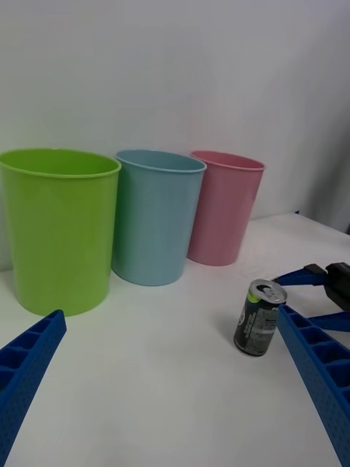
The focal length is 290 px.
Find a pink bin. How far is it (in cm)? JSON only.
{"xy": [227, 195], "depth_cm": 55.9}
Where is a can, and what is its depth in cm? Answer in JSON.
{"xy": [258, 322], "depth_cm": 37.6}
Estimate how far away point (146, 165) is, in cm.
57.7
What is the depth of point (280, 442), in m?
0.30
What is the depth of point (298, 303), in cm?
50.5
